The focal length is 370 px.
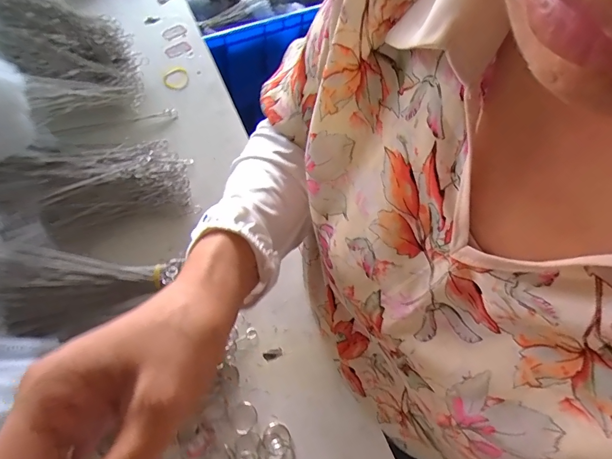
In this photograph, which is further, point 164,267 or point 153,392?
point 164,267

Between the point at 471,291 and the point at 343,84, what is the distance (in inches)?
5.30

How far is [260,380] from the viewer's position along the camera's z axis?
0.35 m

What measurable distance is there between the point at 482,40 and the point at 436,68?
3.0cm

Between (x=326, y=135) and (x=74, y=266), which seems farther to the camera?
(x=74, y=266)

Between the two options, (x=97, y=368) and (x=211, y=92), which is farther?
(x=211, y=92)

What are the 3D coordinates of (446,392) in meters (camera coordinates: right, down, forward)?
(0.081, 0.095, 0.214)

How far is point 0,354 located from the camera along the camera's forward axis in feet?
0.95

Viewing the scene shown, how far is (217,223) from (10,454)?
139 millimetres

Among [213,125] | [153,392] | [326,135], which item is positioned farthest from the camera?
[213,125]

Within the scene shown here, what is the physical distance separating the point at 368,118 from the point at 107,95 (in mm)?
366

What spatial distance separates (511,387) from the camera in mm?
187

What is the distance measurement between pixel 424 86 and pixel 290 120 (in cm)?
14.7

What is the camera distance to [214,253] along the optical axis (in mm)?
208

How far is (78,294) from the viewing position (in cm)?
34.3

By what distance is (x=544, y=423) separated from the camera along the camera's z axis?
0.18m

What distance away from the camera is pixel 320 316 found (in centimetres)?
34.4

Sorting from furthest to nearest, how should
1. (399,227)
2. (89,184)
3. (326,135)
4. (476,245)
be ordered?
(89,184) > (326,135) > (399,227) > (476,245)

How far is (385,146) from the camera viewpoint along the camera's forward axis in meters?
0.21

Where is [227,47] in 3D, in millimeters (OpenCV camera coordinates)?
(-198, -462, 946)

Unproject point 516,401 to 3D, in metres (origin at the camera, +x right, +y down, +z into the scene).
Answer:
(0.106, 0.087, 0.187)

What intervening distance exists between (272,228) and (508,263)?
0.15m

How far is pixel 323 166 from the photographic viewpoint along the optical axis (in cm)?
24.8
